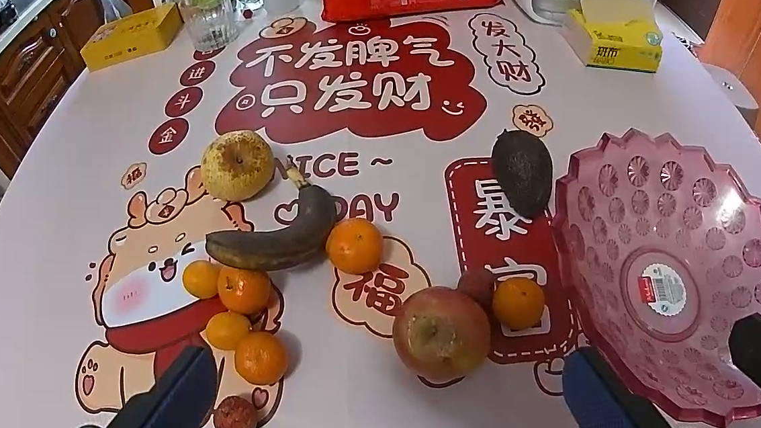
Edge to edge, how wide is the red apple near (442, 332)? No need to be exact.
Approx. 7 centimeters.
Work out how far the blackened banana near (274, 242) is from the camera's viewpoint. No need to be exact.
Approx. 30 centimeters.
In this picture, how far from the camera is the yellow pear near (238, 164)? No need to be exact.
Approx. 35 centimeters.
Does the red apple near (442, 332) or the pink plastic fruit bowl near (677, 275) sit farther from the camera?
The pink plastic fruit bowl.
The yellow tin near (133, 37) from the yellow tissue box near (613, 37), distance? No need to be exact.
Approx. 76 centimeters.
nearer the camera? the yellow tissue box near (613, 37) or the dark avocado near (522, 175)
The dark avocado.
